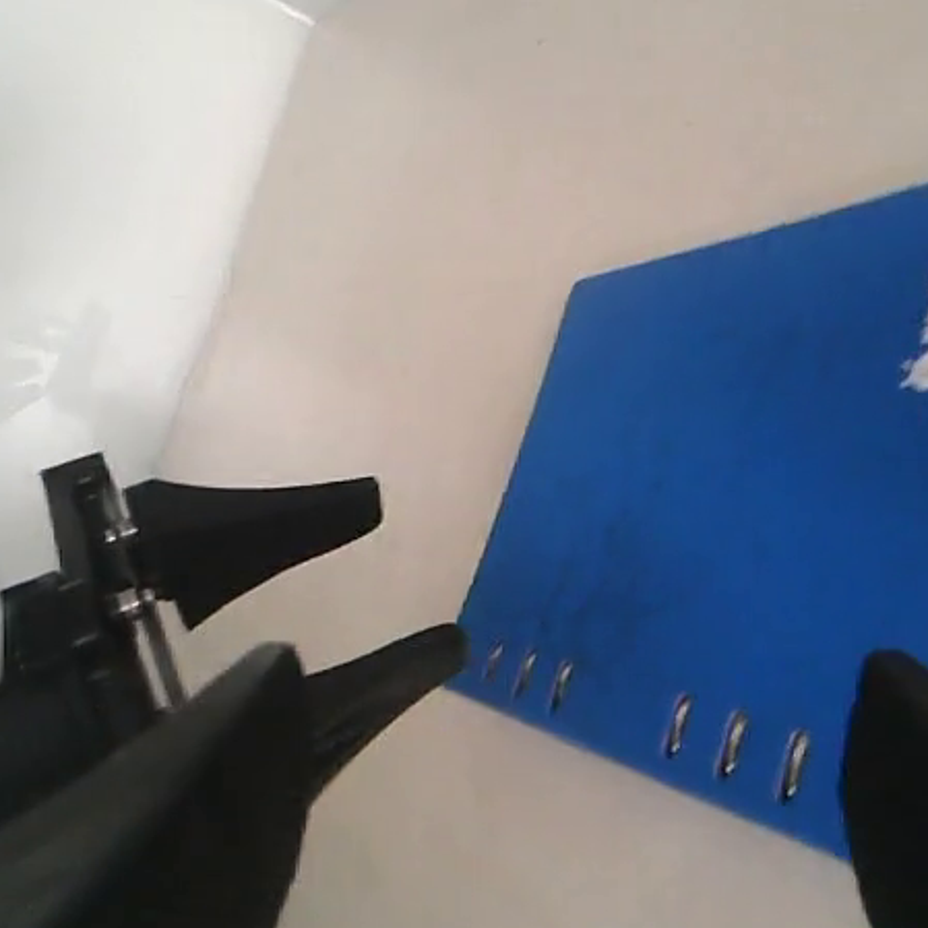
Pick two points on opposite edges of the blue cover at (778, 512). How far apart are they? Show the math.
Actual size ≈ 15.8 cm
Edge pixels: (684, 789), (887, 197)
Size in the image = sqrt((887 - 684)^2 + (789 - 197)^2) = 626 px
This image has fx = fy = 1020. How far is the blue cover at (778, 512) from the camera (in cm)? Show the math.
Depth = focal length * actual size / size in the image = 1020 * 15.8 / 626 = 25.7 cm
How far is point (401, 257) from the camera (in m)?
0.577
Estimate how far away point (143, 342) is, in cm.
85.7
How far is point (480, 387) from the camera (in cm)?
44.9
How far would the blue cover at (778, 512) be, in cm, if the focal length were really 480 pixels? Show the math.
Depth = focal length * actual size / size in the image = 480 * 15.8 / 626 = 12.1 cm
